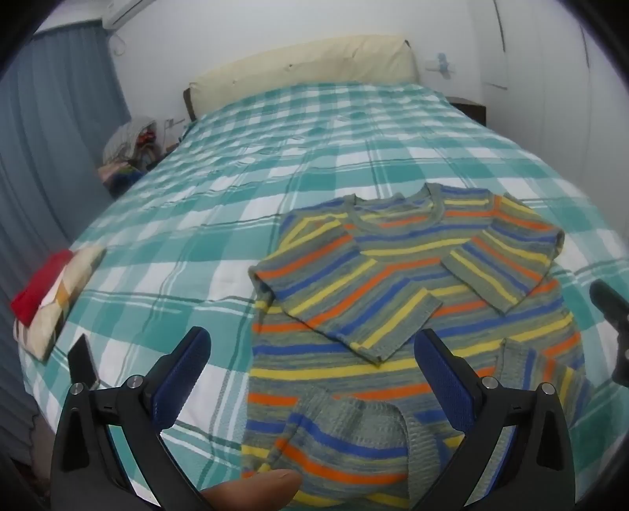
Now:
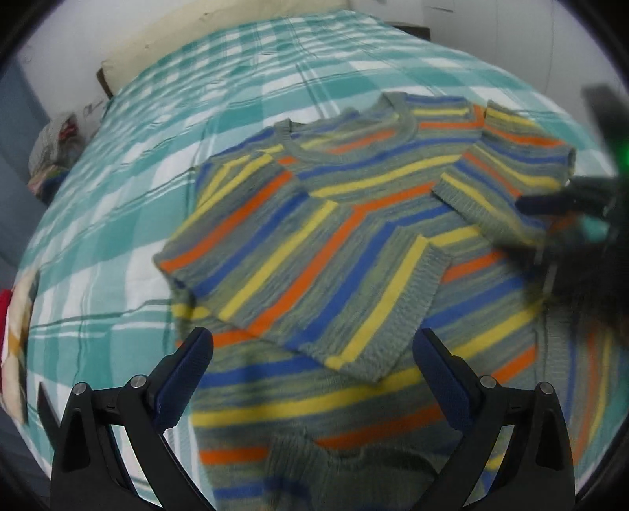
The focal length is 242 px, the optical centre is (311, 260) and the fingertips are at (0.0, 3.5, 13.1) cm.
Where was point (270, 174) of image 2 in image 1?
[337, 234]
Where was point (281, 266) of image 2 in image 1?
[334, 292]
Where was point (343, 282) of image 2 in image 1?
[370, 307]
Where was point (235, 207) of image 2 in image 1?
[312, 250]
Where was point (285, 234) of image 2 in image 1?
[341, 274]
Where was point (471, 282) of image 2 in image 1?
[453, 318]
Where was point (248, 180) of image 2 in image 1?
[322, 235]
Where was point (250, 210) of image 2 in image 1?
[321, 254]
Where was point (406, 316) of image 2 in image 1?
[403, 331]
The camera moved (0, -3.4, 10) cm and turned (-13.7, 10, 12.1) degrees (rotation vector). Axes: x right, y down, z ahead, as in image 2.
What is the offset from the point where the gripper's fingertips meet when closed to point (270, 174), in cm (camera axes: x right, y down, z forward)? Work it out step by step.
Same point in image 1: (337, 234)
Lens distortion: too large to triangulate
Depth by eye ≈ 20.0 cm
Right of the camera ≈ -3.6 cm
Down from the camera ≈ -7.5 cm
From the fingertips = (right, down, depth) - fingertips = (-3.6, -7.5, 20.0) - (0.0, 3.5, 13.1) = (-3.6, -11.0, 6.9) cm
Between the fingers? no
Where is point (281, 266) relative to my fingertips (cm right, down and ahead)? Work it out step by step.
Same point in image 1: (334, 292)
Lens distortion: small
Without the rotation = (334, 292) rotated by (13.7, -10, -12.1) degrees = (292, 233)
Disparity in y = 233 - 266 = -33 px
Pixels from centre = 233 - 260 = -27 px
Depth = (focal length * move down - pixels from centre * move ahead) / disparity = (242 * (-3.4) - (-27) * 10) / (-33) = (-822.8 - (-270)) / (-33) = -552.8 / (-33) = 16.8 cm
Right of the camera = (x - centre x) * depth / focal length = (281 - 311) * 16.8 / 242 = -2.1 cm
Down from the camera = (y - centre y) * depth / focal length = (266 - 260) * 16.8 / 242 = 0.4 cm
From the fingertips = (right, down, depth) - fingertips = (-2.1, 0.4, 16.8) - (0.0, 3.5, 13.1) = (-2.1, -3.1, 3.7) cm
Between the fingers? no
